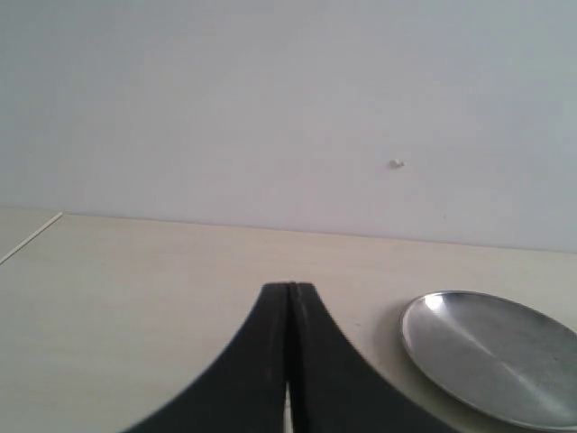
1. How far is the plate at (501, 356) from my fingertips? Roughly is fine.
43 centimeters.
